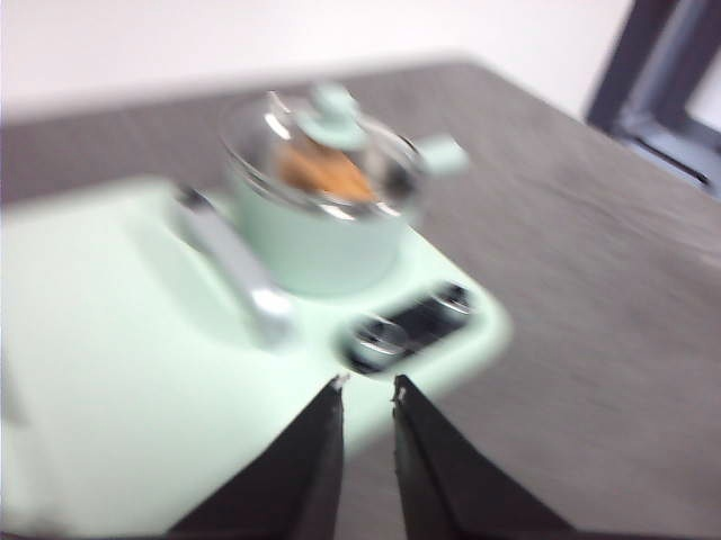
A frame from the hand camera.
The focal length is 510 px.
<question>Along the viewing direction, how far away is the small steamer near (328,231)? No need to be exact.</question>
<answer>Around 36 cm.</answer>
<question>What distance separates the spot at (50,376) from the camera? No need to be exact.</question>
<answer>29 cm from the camera.</answer>
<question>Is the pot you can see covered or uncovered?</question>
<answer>The pot is covered with a lid.</answer>
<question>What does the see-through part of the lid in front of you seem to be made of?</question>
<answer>Clear glass or plastic</answer>
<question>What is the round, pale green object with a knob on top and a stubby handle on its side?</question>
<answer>A lidded cooking pot</answer>
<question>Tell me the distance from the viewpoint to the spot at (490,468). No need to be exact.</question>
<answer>8 cm from the camera.</answer>
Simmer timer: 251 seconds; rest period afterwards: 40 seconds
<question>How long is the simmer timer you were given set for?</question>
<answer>The simmer timer is set for 251 seconds.</answer>
